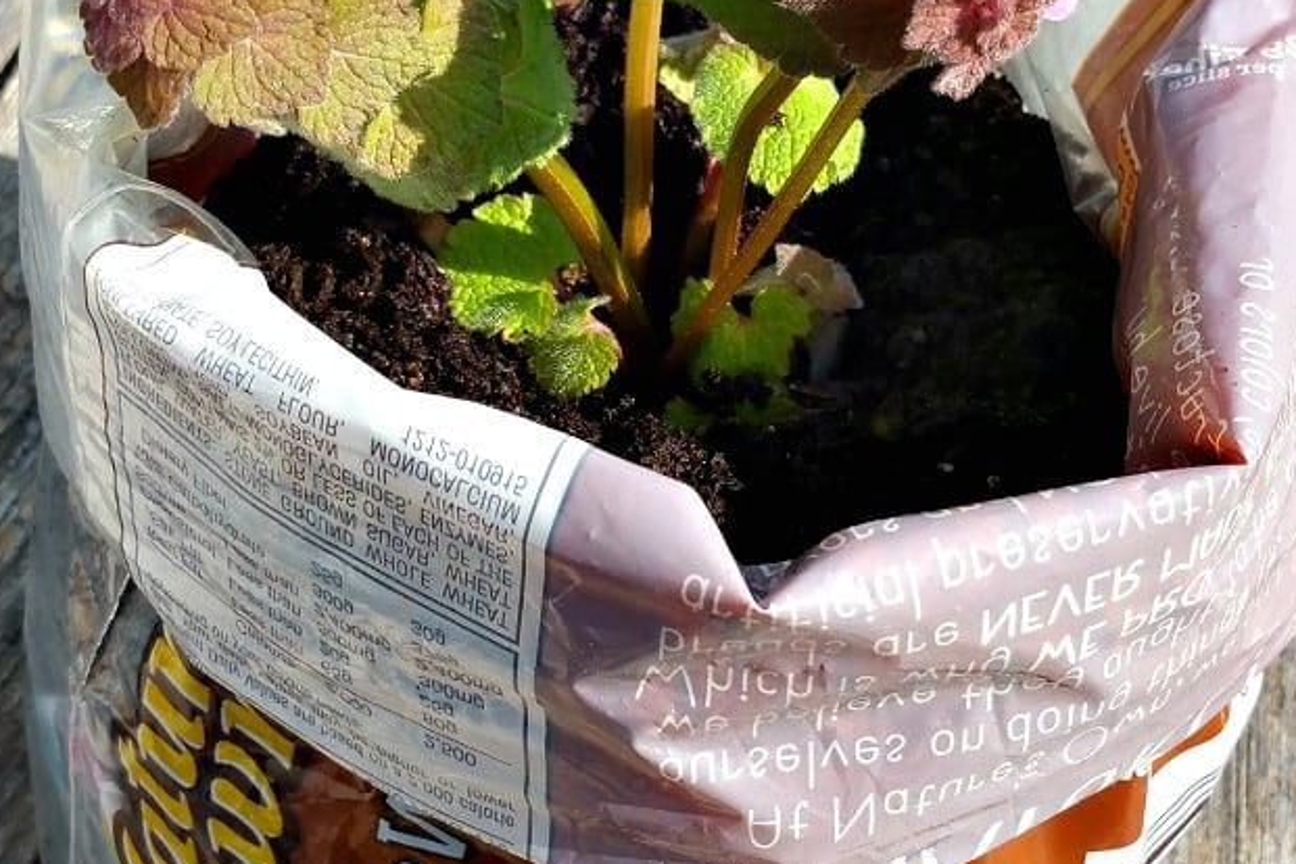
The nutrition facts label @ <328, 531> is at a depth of 31.3 cm.
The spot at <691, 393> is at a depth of 37.2 cm.
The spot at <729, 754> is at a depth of 31.0 cm.
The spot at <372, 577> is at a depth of 31.2 cm.
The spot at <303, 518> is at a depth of 31.5 cm.
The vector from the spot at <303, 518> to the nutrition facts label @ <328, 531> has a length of 0.4 cm.
